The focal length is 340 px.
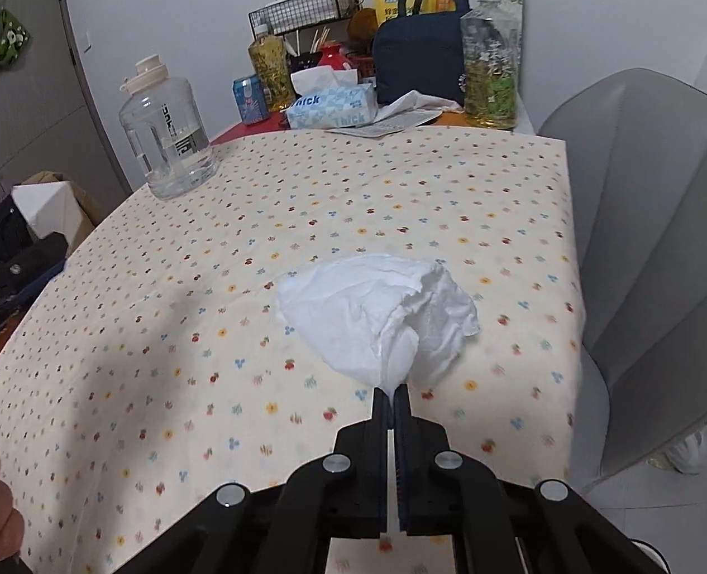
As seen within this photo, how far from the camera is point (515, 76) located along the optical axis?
40.2 centimetres

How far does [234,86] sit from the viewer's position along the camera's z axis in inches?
24.56

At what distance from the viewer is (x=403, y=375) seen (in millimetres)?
125

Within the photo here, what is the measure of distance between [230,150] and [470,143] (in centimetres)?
40.7

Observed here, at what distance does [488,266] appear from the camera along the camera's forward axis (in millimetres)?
247

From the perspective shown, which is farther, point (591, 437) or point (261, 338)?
point (591, 437)

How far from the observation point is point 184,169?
450 millimetres

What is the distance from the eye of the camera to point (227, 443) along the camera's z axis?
0.598 ft

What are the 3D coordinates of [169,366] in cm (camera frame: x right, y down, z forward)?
(-14.3, 5.9, 23.2)

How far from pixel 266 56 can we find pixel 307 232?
2.010 ft

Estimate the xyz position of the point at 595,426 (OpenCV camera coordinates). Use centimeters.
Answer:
(35.6, 20.5, 38.5)

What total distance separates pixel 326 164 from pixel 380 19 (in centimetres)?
47.8

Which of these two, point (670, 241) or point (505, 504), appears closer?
point (505, 504)

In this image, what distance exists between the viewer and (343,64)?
54.8 cm

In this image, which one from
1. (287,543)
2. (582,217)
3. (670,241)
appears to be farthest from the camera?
(582,217)

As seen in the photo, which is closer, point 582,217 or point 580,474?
point 580,474

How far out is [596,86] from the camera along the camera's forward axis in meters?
0.364

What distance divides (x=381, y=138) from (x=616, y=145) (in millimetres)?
351

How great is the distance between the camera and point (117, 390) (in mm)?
225

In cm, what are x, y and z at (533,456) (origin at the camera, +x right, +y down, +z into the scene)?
(9.2, 8.8, 14.5)

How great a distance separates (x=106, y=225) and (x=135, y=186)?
4.623 feet

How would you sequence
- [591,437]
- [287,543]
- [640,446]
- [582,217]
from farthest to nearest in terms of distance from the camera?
[582,217] → [591,437] → [640,446] → [287,543]

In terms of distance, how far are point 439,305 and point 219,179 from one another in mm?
427
